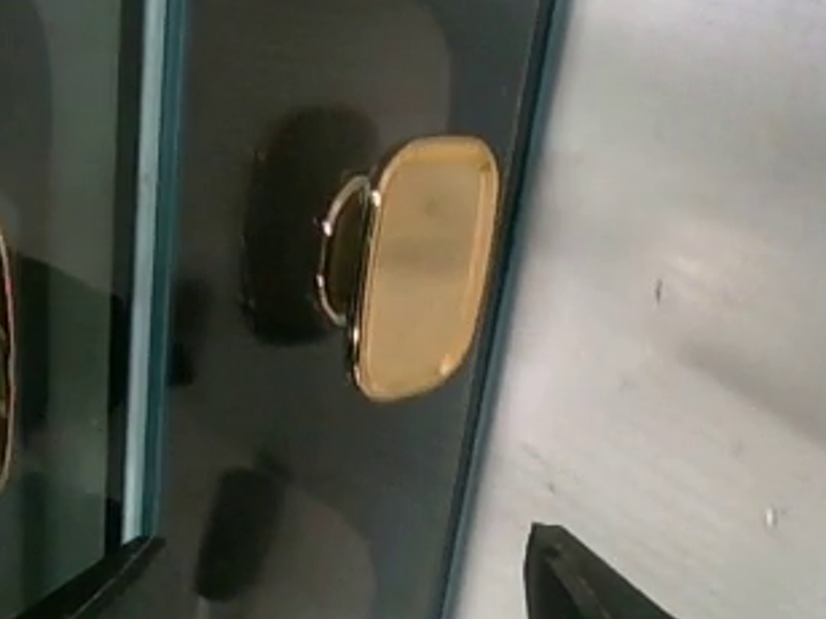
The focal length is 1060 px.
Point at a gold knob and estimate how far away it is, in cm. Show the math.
Position in the image: (422, 269)
Edges: (392, 400), (419, 141)
Span in pixels = √((419 − 392)² + (400 − 141)²) = 260 px
True span ≈ 4.2 cm
Distance from the camera = focal length × true span / span in pixels = 1060 × 4.2 / 260 = 17.1 cm
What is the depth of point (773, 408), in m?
0.17
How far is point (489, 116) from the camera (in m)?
0.17
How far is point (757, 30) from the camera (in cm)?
15.7
